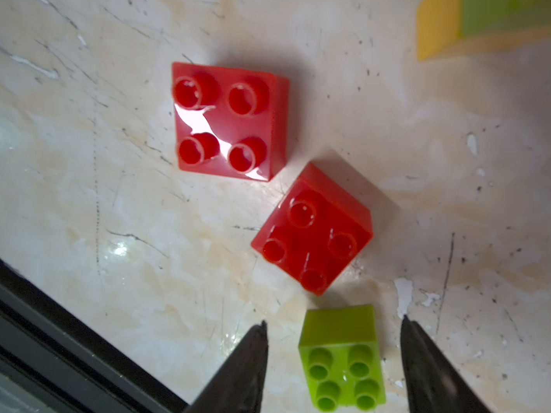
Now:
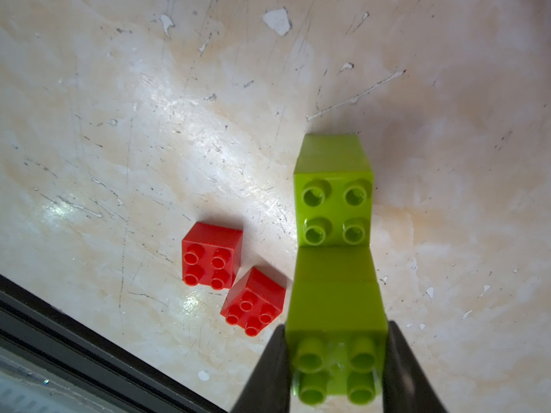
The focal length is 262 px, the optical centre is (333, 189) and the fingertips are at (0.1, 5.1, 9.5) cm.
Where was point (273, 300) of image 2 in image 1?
[352, 210]
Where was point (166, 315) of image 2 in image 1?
[168, 275]
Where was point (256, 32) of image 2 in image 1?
out of view
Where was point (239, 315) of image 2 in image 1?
[288, 239]
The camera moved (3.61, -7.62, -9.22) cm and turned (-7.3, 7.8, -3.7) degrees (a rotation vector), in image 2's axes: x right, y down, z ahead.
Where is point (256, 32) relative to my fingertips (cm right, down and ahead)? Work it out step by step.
Match in image 1: out of view, so can't triangulate
Depth by eye: about 13.2 cm
Right of the camera: about -3.9 cm
Down from the camera: about -7.3 cm
From the fingertips = (right, down, depth) - fingertips = (-3.9, -7.3, 13.2) - (0.1, 5.1, 9.5) = (-4.0, -12.4, 3.7) cm
Is that point where the fingertips would close? no
